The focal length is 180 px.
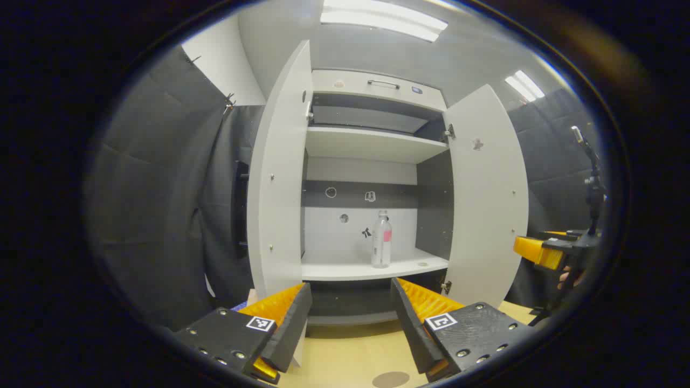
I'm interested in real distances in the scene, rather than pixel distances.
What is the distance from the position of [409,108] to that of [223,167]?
33.10 inches

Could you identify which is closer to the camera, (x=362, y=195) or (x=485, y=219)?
(x=485, y=219)

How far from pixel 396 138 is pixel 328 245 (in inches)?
19.47

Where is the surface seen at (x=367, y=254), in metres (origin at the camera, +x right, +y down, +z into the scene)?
(0.090, 0.258, 0.649)

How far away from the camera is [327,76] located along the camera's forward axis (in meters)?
0.440

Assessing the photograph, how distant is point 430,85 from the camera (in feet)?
1.435

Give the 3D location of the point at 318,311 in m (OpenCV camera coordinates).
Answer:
(-0.092, 0.454, 0.472)

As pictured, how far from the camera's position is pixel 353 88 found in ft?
1.476

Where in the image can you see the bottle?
(380, 239)

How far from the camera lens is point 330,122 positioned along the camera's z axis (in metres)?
0.680

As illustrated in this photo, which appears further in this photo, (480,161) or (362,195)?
(362,195)

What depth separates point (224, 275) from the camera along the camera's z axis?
2.106ft

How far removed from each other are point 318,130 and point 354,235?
17.71 inches

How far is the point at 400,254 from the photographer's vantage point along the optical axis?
63.3 centimetres

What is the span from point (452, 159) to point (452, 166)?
22mm

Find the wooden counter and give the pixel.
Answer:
(345, 350)

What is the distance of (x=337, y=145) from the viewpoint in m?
0.548

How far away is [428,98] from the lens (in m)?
0.446

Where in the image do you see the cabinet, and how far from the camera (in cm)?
(371,146), 53.1 cm

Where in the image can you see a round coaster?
[390,379]

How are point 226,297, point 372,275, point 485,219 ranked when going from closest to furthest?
point 485,219
point 372,275
point 226,297
